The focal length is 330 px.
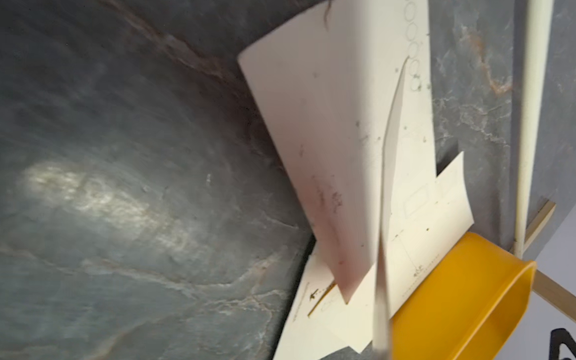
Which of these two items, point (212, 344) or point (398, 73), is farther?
point (212, 344)

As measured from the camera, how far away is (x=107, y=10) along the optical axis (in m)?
0.095

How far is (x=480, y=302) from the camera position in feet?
0.742

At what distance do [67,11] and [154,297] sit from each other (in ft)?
0.306

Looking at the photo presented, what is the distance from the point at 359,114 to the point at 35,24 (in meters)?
0.105

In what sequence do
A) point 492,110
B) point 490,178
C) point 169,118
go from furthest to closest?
point 490,178, point 492,110, point 169,118

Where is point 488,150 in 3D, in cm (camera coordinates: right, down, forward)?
(16.3, -2.3, 24.5)

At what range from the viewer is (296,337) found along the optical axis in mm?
204

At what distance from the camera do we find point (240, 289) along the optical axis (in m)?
0.165

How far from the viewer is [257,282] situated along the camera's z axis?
0.170 metres

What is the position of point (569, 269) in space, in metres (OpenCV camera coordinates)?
(0.606, 0.182, 0.602)

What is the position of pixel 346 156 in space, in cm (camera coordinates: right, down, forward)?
(2.8, -1.0, 15.5)

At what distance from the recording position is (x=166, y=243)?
0.439 ft

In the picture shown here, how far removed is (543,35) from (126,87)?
0.219 meters

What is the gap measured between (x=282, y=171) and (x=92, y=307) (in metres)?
0.078

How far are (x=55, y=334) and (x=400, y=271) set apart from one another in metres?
0.194

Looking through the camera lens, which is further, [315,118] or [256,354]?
[256,354]

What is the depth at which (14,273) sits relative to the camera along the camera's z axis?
0.114m

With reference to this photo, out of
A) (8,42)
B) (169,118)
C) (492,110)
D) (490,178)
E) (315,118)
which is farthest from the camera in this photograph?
(490,178)

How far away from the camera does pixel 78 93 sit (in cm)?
10.0

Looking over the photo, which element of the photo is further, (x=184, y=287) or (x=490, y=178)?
(x=490, y=178)

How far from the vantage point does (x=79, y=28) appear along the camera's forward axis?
0.095 meters

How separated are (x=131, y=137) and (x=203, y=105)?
22 millimetres
